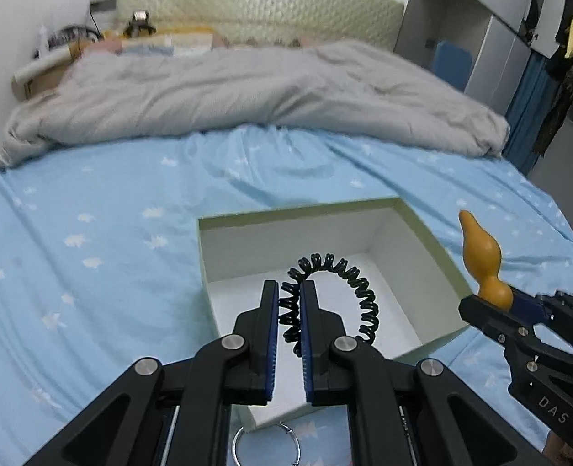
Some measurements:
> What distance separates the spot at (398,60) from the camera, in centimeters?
96.3
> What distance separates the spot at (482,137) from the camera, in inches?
29.3
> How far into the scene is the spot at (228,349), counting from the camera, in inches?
3.0
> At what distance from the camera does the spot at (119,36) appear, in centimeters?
91.6
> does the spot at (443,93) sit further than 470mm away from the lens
Yes.
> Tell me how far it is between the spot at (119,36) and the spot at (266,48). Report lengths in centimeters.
73.9
